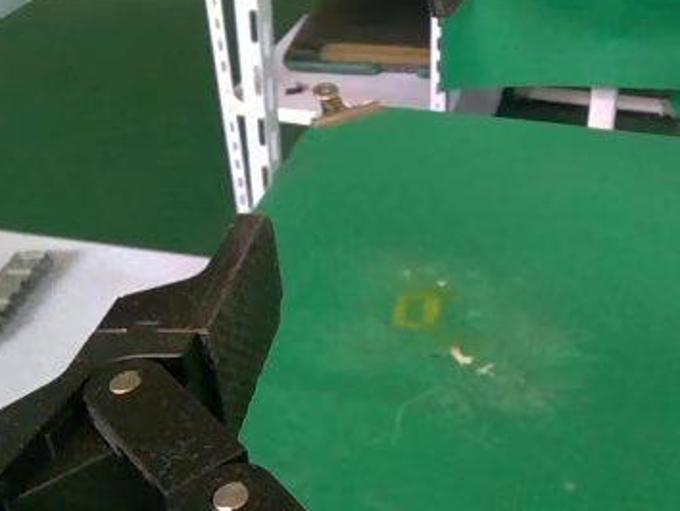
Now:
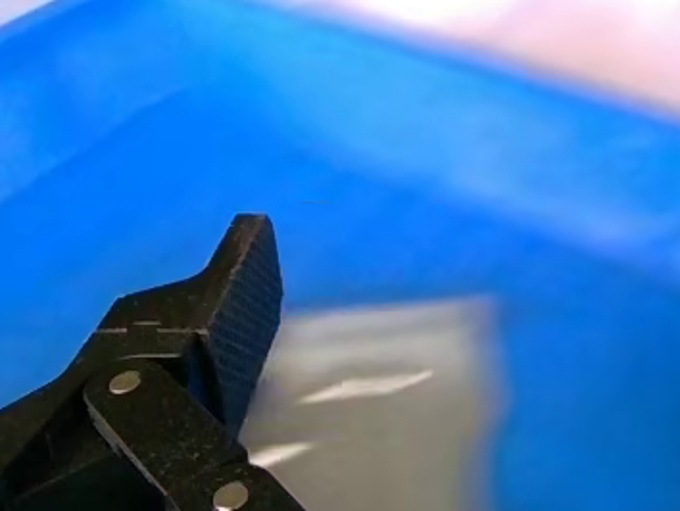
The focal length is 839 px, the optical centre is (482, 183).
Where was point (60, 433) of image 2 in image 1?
on the gripper
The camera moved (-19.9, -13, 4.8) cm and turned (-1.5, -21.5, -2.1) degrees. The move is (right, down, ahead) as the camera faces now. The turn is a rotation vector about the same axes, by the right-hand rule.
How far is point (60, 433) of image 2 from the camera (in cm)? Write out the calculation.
Match in image 1: it moves with the camera, so can't triangulate
Estimated depth: about 10.4 cm
